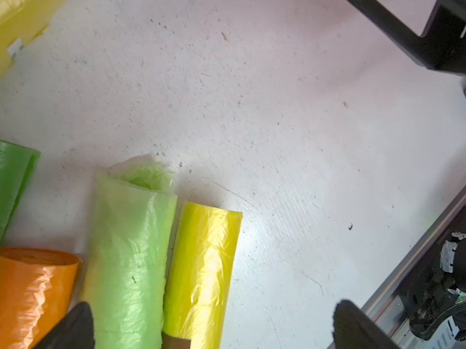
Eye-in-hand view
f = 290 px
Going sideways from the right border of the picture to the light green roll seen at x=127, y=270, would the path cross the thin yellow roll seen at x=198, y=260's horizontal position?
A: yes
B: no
A
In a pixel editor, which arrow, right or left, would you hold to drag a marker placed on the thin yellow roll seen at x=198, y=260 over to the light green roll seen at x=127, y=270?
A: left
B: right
A
